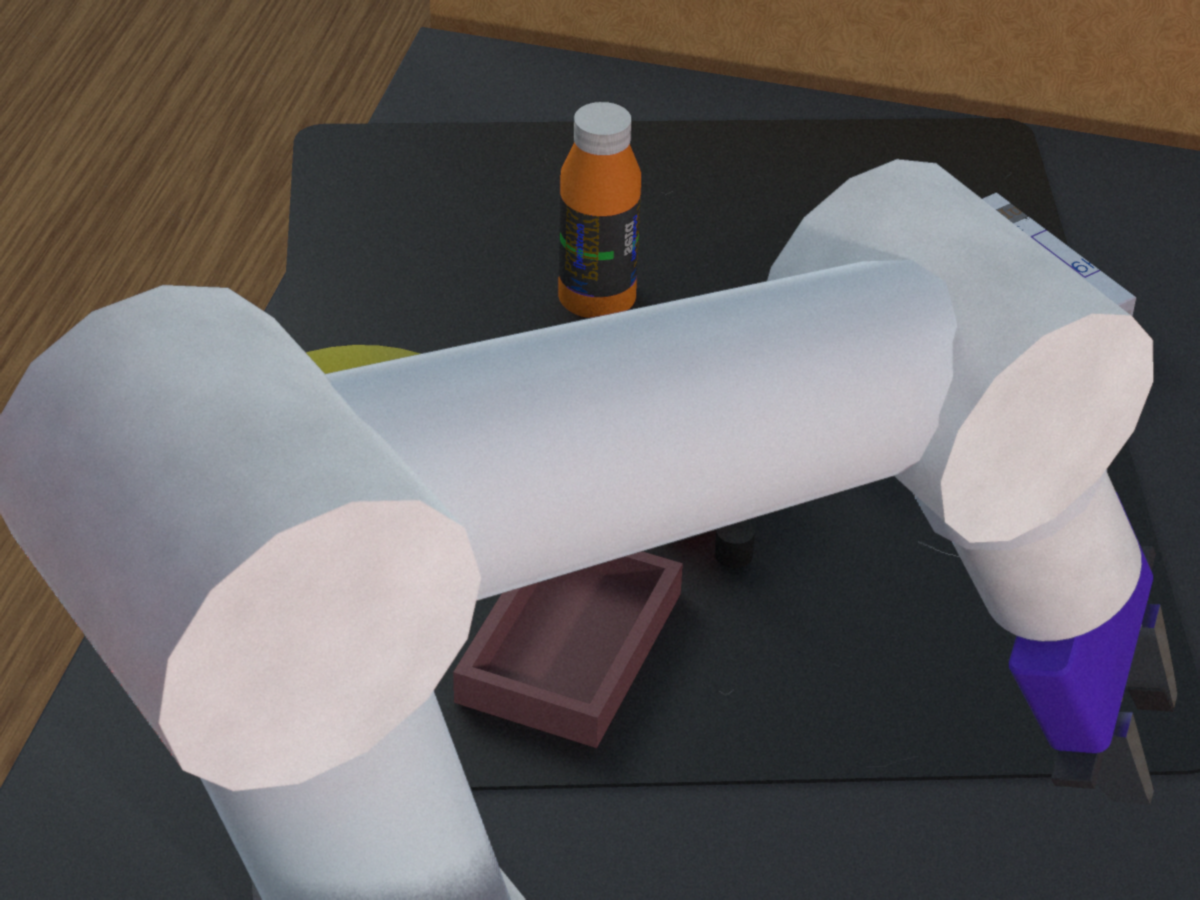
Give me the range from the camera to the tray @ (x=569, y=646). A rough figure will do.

127 cm

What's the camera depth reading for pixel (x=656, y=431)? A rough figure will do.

76 cm

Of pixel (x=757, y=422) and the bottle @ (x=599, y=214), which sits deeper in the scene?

the bottle @ (x=599, y=214)

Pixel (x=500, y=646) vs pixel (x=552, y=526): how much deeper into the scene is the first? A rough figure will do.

53 cm

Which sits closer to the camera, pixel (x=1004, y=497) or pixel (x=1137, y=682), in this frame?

pixel (x=1004, y=497)

